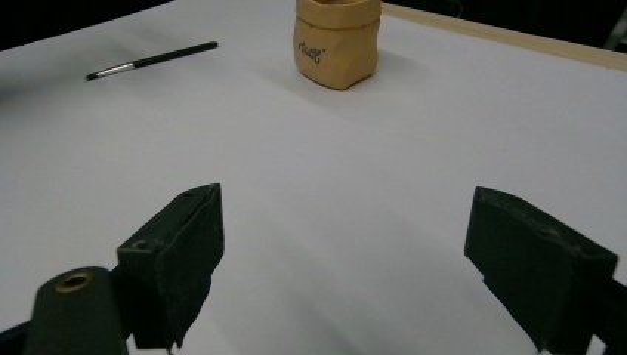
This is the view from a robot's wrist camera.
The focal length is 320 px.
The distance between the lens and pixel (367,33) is 280 millimeters.
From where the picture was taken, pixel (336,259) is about 182 millimeters away.
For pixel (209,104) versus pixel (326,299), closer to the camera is pixel (326,299).
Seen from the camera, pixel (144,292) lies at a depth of 63 millimeters.
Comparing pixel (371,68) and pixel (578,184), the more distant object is pixel (371,68).
